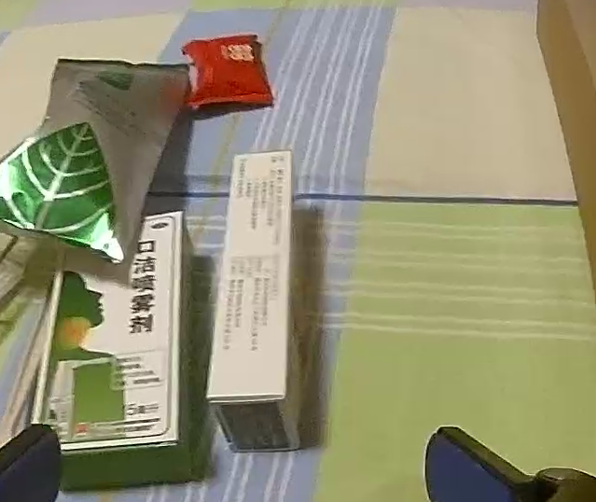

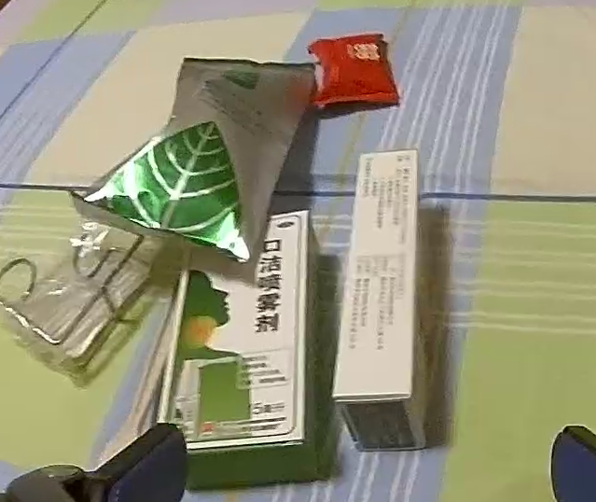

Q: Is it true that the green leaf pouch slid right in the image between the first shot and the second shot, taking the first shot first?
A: yes
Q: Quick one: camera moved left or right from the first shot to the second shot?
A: left
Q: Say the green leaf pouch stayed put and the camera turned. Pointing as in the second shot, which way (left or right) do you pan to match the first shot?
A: right
